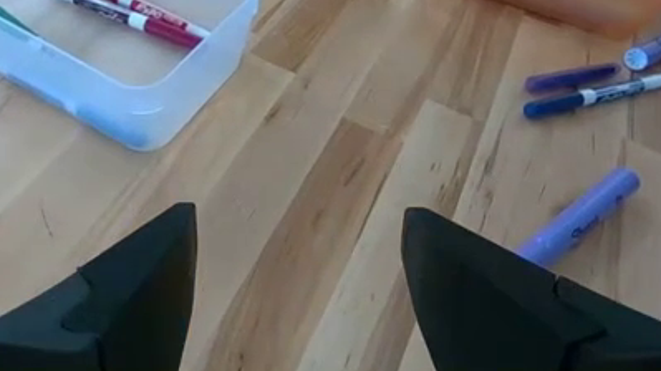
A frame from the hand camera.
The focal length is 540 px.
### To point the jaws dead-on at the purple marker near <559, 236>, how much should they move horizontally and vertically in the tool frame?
Right: 15.7 centimetres, then down: 9.8 centimetres.

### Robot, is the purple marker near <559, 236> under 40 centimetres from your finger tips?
Yes.

